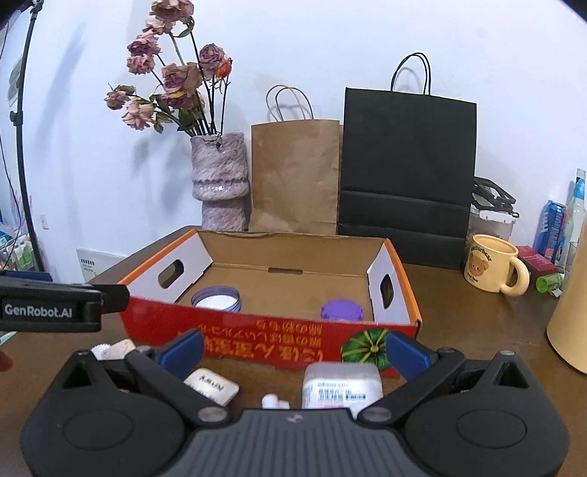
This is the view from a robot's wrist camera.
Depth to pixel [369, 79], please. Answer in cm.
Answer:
~53 centimeters.
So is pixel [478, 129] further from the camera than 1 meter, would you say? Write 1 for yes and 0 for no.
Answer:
0
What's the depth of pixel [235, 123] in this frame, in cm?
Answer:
~66 centimeters.
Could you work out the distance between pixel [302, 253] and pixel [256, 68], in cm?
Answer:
~48 centimeters.
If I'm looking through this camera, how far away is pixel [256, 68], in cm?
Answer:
~60 centimeters.
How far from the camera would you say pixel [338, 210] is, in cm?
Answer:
~57 centimeters.
